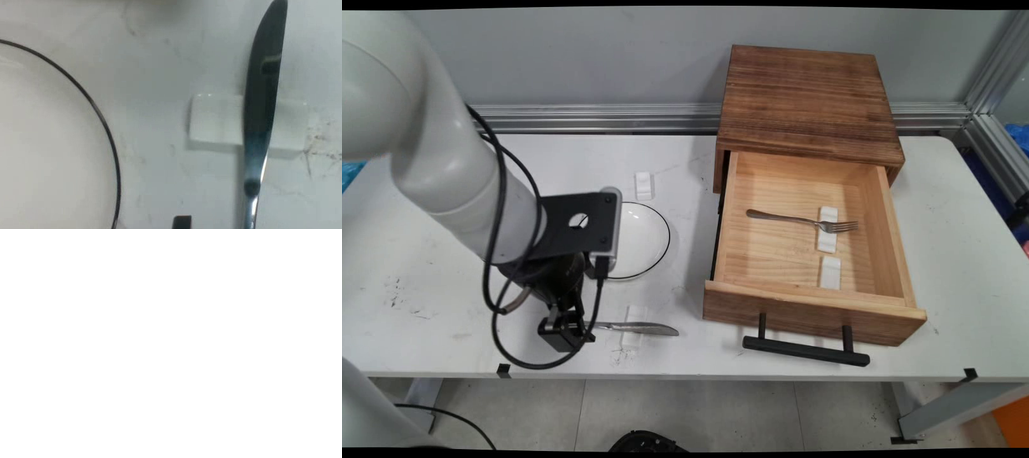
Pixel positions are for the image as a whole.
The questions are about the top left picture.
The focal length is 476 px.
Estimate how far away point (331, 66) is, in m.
0.30
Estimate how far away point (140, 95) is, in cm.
31.6
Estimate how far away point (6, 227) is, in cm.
32.3
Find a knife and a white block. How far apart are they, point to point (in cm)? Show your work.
Knife: pixel (262, 113), depth: about 29.2 cm
White block: pixel (216, 119), depth: about 30.1 cm
Offset across the image: about 2.8 cm
Depth offset = 30.1 - 29.2 = 0.9 cm
Distance = sqrt(offset across the image^2 + depth offset^2) = sqrt(2.8^2 + 0.9^2) = 2.9 cm
